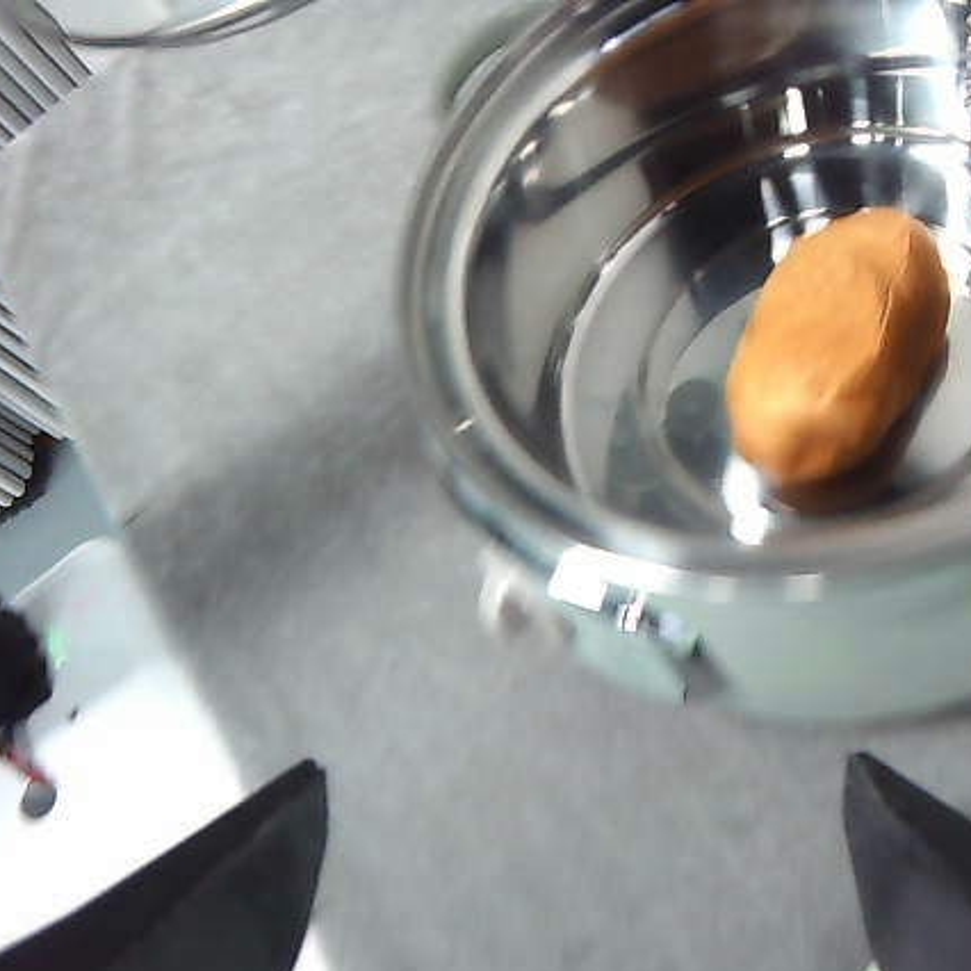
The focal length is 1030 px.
**Question:** Camera distance of the orange-brown potato?
**Answer:** 30.0 cm

**Question:** The orange-brown potato: how wide?
**Answer:** 5.7 cm

**Question:** What is the longest measurement of the orange-brown potato?
**Answer:** 8.7 cm

